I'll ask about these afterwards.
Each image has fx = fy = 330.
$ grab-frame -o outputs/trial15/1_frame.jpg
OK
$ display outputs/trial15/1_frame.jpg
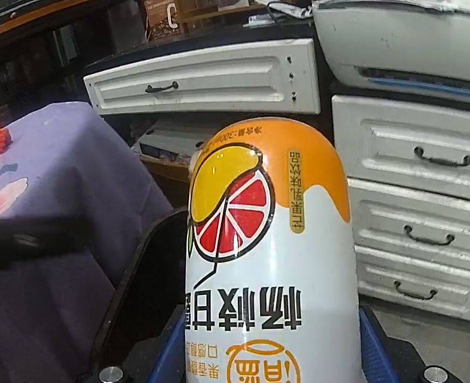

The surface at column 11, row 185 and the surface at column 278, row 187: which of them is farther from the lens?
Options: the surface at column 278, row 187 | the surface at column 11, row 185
the surface at column 11, row 185
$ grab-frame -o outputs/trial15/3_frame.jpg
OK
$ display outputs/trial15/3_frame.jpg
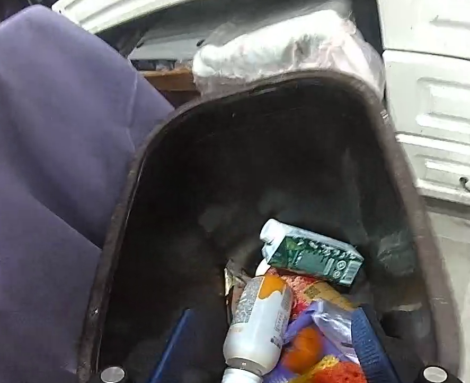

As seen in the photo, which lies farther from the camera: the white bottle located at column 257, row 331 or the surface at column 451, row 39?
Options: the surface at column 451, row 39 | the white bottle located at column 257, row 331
the surface at column 451, row 39
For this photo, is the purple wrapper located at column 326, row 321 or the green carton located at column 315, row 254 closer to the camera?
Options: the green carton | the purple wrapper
the purple wrapper
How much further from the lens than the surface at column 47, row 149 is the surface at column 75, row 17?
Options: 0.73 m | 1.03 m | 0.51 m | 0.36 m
0.51 m
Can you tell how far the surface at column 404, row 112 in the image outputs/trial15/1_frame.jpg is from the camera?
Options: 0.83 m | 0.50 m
0.50 m
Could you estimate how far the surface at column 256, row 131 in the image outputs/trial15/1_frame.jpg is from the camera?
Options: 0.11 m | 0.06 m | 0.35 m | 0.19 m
0.11 m
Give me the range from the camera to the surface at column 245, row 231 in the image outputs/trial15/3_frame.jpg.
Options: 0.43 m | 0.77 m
0.43 m
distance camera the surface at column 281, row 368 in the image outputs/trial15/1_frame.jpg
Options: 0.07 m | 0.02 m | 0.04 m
0.07 m
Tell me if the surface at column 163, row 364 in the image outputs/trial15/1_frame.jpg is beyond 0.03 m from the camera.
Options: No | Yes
Yes
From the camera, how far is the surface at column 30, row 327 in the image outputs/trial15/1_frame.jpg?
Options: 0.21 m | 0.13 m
0.21 m
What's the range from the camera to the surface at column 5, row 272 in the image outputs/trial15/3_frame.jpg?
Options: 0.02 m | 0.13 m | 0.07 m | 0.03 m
0.13 m
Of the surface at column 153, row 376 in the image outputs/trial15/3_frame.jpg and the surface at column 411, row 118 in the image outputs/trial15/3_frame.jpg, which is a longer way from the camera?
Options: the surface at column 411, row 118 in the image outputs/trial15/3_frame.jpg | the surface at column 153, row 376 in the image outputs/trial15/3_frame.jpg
the surface at column 411, row 118 in the image outputs/trial15/3_frame.jpg
